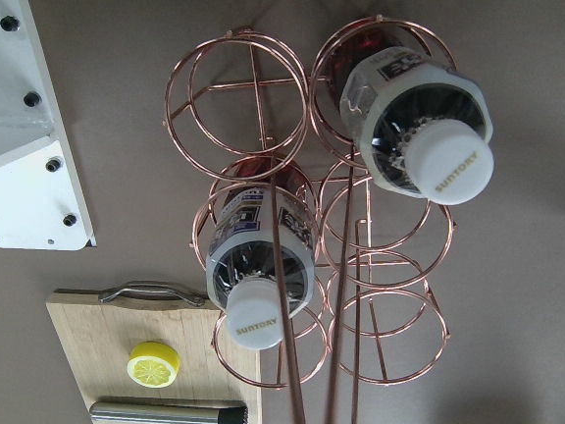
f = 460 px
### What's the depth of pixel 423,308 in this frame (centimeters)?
About 50.6 cm.

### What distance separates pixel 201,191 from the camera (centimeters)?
About 44.7 cm.

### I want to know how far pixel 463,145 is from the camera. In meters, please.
About 0.202 m.

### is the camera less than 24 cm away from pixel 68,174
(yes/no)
No.

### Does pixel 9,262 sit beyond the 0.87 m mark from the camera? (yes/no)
No.

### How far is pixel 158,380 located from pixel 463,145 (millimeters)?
About 481 mm.

